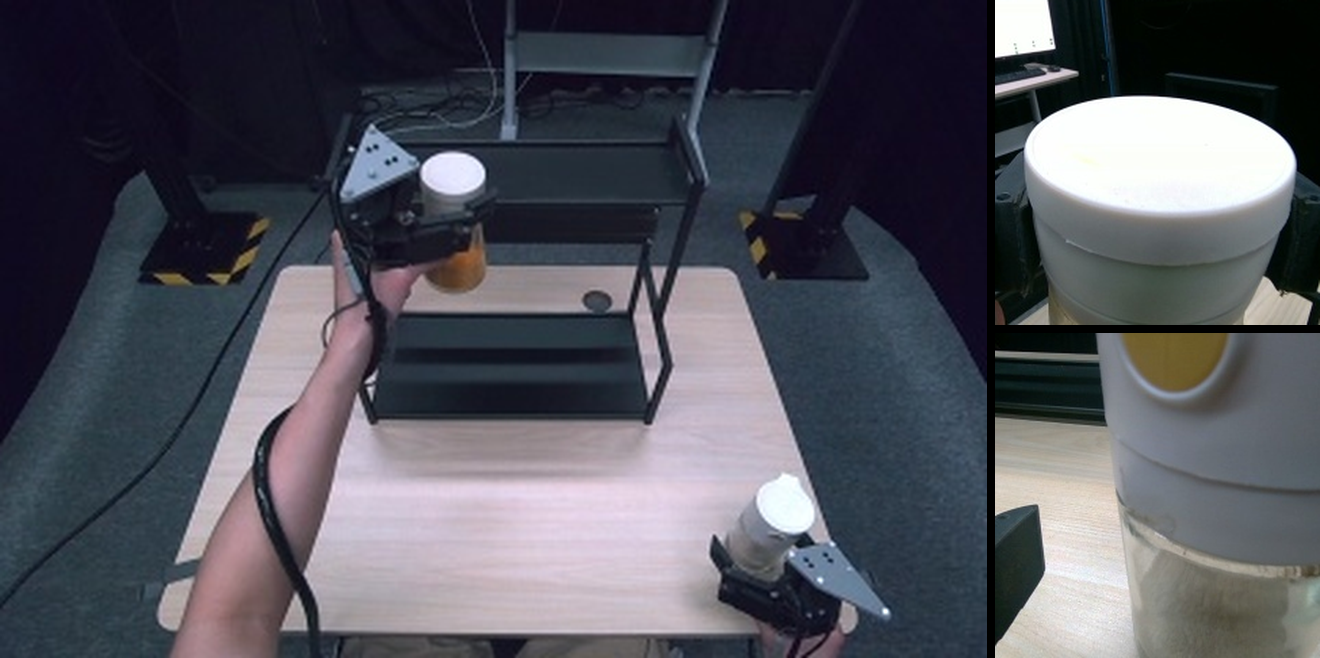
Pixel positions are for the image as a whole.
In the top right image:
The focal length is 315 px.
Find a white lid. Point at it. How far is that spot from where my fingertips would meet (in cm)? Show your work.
Where the fingertips would meet: pixel (1143, 172), depth ≈ 11.4 cm
White lid: pixel (1161, 174), depth ≈ 6.4 cm
Forward = object depth - fingertip depth = 6.4 - 11.4 = -5.0 cm
Right of the fingertips ≈ 0.0 cm
Down from the fingertips ≈ -0.3 cm
Total distance = √(forward² + right² + down²) = √((-5.0)² + 0.0² + (-0.3)²) = 5.0 cm
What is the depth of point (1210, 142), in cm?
7.6
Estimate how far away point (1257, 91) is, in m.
0.273
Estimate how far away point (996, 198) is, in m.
0.075
